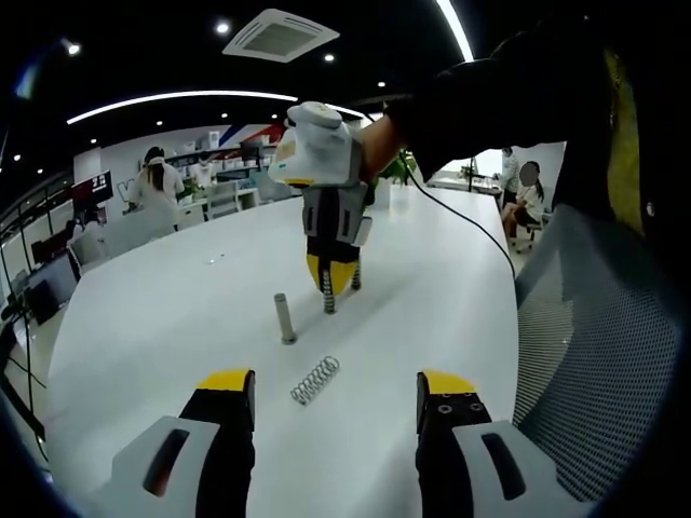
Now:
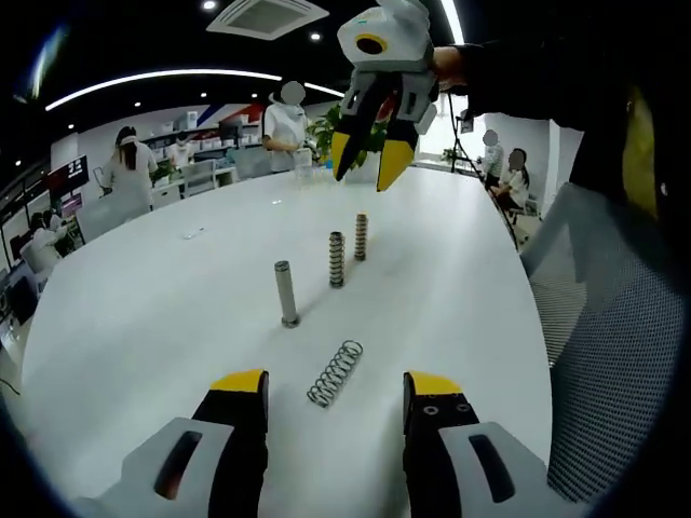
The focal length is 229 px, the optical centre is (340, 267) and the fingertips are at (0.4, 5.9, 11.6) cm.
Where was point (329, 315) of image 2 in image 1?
[320, 336]
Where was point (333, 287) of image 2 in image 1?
[326, 313]
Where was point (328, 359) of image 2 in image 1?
[311, 369]
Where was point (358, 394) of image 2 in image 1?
[336, 401]
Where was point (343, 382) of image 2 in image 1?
[319, 388]
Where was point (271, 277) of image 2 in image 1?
[273, 306]
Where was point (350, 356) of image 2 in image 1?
[328, 369]
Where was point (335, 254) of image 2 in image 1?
[327, 287]
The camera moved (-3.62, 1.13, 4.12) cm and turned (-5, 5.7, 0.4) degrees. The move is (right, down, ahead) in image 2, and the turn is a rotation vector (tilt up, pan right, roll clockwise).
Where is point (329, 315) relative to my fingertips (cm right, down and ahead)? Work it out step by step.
In image 1: (320, 336)
Lens distortion: small
Corrected for the turn = (320, 336) rotated by (5, -5.7, -0.4) degrees = (298, 316)
Disparity in x = 298 - 329 = -31 px
Pixels from centre = 298 - 340 = -42 px
Depth = (focal length * move right - pixels from centre * move ahead) / disparity = (229 * (-3.62) - (-42) * 4.12) / (-31) = (-828.98 - (-173.04)) / (-31) = -655.94 / (-31) = 21.2 cm
Right of the camera = (x - centre x) * depth / focal length = (329 - 340) * 21.2 / 229 = -1.0 cm
Down from the camera = (y - centre y) * depth / focal length = (315 - 267) * 21.2 / 229 = 4.4 cm
From the fingertips = (right, down, depth) - fingertips = (-1.0, 4.4, 21.2) - (0.4, 5.9, 11.6) = (-1.4, -1.5, 9.6) cm
Between the fingers? no
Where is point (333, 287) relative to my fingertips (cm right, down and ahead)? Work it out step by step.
In image 1: (326, 313)
Lens distortion: small
Corrected for the turn = (326, 313) rotated by (5, -5.7, -0.4) degrees = (304, 293)
Disparity in x = 304 - 333 = -29 px
Pixels from centre = 304 - 340 = -36 px
Depth = (focal length * move right - pixels from centre * move ahead) / disparity = (229 * (-3.62) - (-36) * 4.12) / (-29) = (-828.98 - (-148.32)) / (-29) = -680.66 / (-29) = 23.5 cm
Right of the camera = (x - centre x) * depth / focal length = (333 - 340) * 23.5 / 229 = -0.7 cm
Down from the camera = (y - centre y) * depth / focal length = (287 - 267) * 23.5 / 229 = 2.1 cm
From the fingertips = (right, down, depth) - fingertips = (-0.7, 2.1, 23.5) - (0.4, 5.9, 11.6) = (-1.1, -3.8, 11.9) cm
Between the fingers? no
